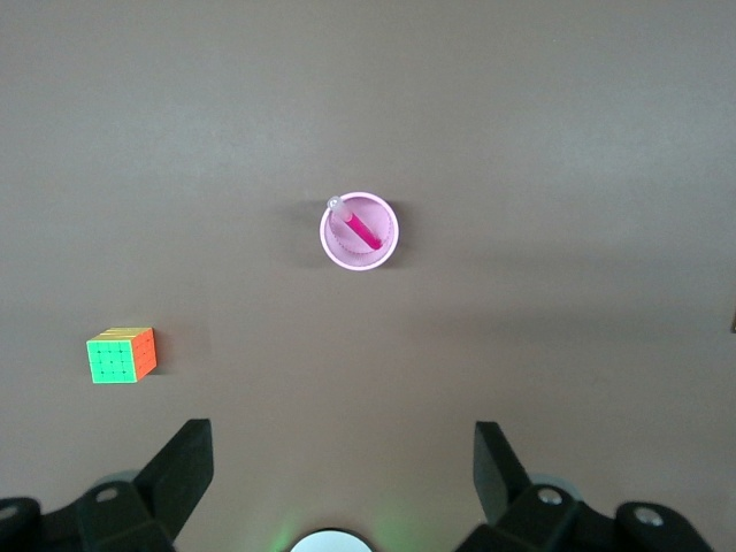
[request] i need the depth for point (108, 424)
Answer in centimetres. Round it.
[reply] Maybe 66 centimetres.
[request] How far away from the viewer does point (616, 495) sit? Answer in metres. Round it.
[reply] Around 0.69 metres.
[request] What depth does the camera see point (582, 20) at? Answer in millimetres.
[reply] Maybe 551 millimetres.
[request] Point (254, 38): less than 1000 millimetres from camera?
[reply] Yes.
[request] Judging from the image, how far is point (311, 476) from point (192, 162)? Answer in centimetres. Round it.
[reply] Just about 49 centimetres.
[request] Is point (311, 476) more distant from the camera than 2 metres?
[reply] No.
